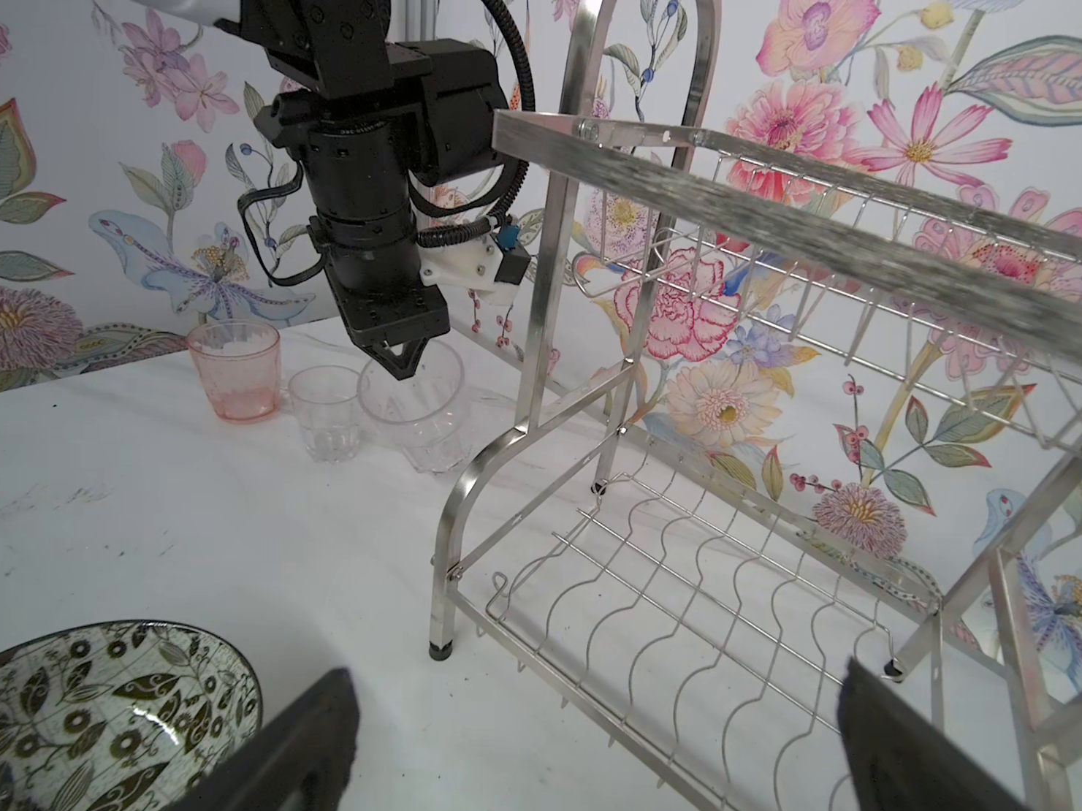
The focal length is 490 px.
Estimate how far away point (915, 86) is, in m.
0.408
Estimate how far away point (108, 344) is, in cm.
55.8
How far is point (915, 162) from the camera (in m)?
0.425
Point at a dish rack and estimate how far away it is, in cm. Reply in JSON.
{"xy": [692, 610], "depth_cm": 43.6}
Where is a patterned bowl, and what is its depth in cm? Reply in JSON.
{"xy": [78, 732], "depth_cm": 22.9}
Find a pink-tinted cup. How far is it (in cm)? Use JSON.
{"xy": [253, 367], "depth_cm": 46.7}
